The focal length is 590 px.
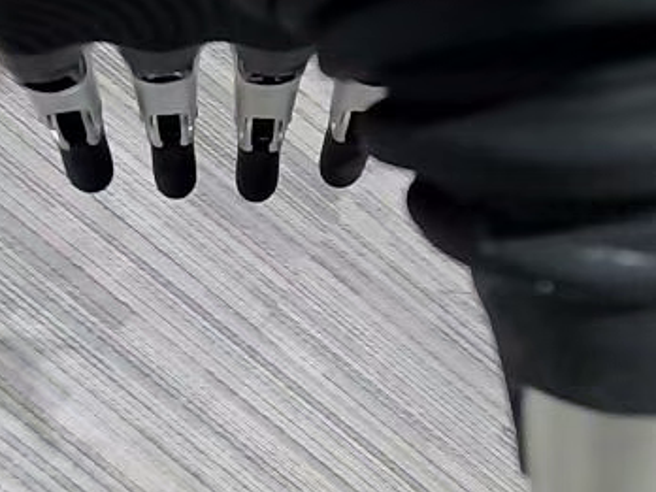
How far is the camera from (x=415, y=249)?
800 millimetres

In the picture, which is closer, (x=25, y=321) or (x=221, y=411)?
(x=25, y=321)

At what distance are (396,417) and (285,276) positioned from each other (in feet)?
0.698

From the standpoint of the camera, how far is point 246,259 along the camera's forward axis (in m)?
0.687

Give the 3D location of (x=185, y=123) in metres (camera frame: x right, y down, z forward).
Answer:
(-0.042, -0.036, 0.170)

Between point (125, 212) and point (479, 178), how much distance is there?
2.075ft

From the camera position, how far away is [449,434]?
729 mm

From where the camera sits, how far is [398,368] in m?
0.729

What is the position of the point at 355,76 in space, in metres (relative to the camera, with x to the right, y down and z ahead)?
(0.003, -0.019, 0.067)

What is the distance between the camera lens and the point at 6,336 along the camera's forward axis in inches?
21.38

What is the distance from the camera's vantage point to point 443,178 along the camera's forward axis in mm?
59

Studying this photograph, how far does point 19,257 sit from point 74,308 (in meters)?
0.078

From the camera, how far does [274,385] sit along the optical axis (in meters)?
0.652

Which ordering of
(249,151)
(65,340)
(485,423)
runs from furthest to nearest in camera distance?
(485,423) → (65,340) → (249,151)

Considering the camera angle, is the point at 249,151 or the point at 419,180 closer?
the point at 419,180

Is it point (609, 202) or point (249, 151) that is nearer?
point (609, 202)

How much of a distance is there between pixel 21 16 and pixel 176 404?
0.568 m

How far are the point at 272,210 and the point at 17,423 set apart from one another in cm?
37.2

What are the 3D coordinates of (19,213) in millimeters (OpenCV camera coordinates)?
(-327, -35, 586)

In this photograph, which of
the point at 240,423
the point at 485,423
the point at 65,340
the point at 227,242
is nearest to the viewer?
the point at 65,340

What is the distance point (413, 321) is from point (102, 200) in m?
0.408

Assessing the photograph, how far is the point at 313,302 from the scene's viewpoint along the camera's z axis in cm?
70.8

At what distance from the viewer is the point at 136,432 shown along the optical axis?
570mm
